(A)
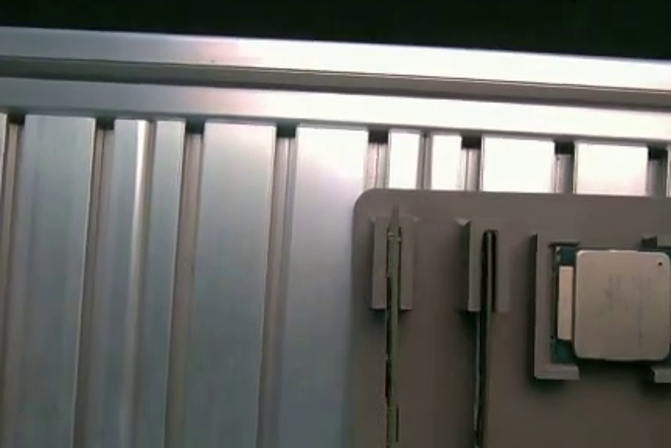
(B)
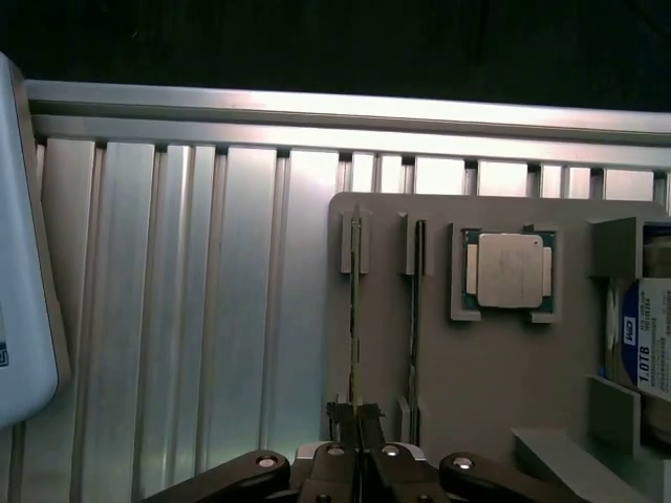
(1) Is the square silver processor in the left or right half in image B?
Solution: Right.
